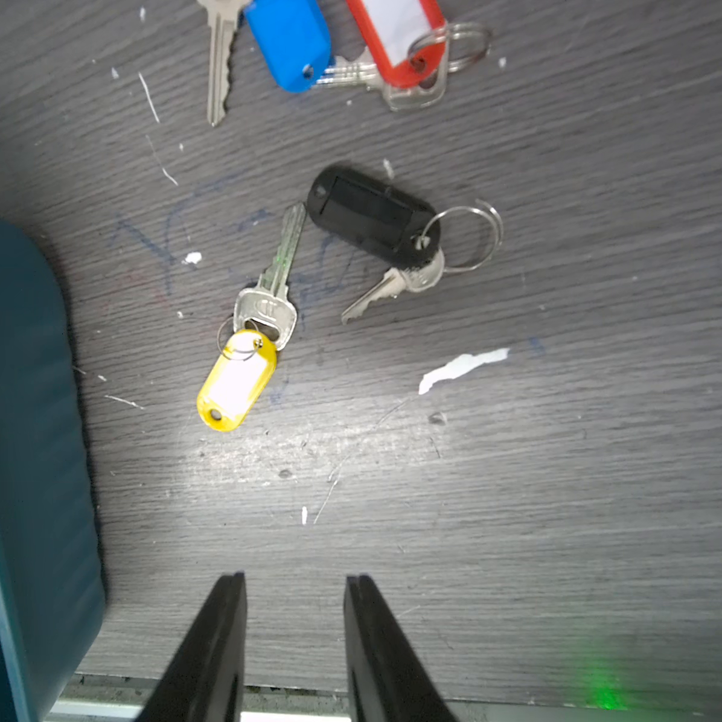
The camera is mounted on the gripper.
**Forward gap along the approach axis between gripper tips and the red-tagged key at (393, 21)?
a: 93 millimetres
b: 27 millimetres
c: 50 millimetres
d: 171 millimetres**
a

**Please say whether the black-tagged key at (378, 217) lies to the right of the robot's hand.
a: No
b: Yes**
b

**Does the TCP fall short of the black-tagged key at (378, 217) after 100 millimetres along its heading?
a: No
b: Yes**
a

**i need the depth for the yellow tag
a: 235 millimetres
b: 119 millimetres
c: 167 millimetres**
c

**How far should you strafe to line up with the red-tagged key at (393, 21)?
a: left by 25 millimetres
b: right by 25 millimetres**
b

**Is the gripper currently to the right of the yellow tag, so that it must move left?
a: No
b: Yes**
b

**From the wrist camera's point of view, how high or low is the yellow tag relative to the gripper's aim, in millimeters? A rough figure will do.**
up by 12 millimetres

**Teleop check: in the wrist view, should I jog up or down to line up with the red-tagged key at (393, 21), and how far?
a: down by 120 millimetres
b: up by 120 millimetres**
b

